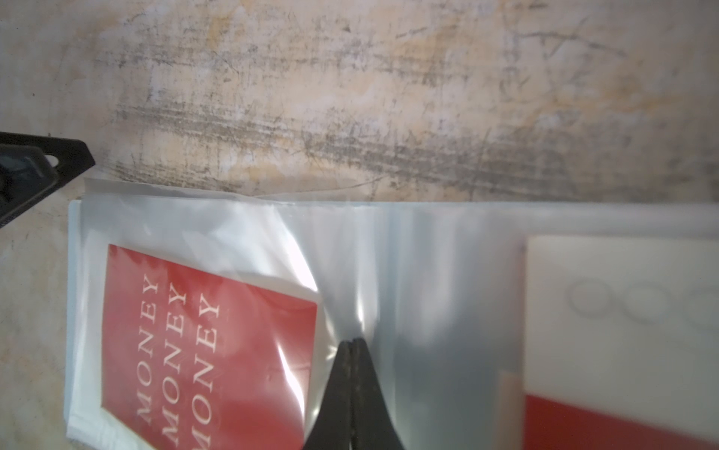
Which of the two, the spot at pixel (x=65, y=170) or the spot at pixel (x=81, y=27), is further from the camera?
the spot at pixel (x=81, y=27)
What's the z-distance of the spot at pixel (x=355, y=427) from the camera in m?
0.062 meters
Which of these two is further from the camera: the spot at pixel (x=89, y=247), the spot at pixel (x=310, y=102)?
the spot at pixel (x=89, y=247)
What's the depth to the spot at pixel (x=256, y=280) in m?
0.105 meters
How far off is the spot at pixel (x=605, y=147) from whoever took this picture in m?
0.077 meters
